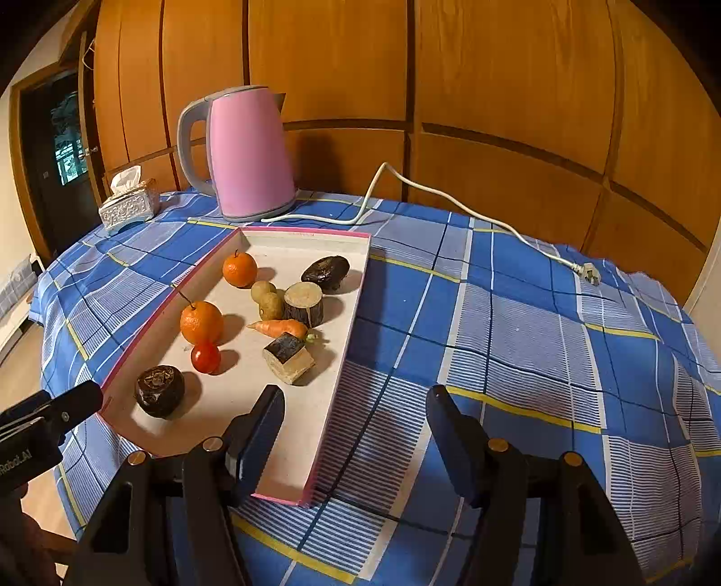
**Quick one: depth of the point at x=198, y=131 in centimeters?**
Around 57.0 centimetres

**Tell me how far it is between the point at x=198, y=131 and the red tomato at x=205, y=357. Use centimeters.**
Around 74.8 centimetres

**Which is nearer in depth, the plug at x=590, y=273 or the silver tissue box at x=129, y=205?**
The plug

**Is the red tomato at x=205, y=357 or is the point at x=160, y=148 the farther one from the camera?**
The point at x=160, y=148

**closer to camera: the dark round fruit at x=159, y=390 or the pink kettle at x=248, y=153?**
The dark round fruit

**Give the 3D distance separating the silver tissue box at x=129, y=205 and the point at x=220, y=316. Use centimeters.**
Around 61.6 centimetres

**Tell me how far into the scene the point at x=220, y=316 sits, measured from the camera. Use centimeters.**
Around 22.9 centimetres

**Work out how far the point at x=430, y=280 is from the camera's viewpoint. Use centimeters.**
Around 31.6 centimetres

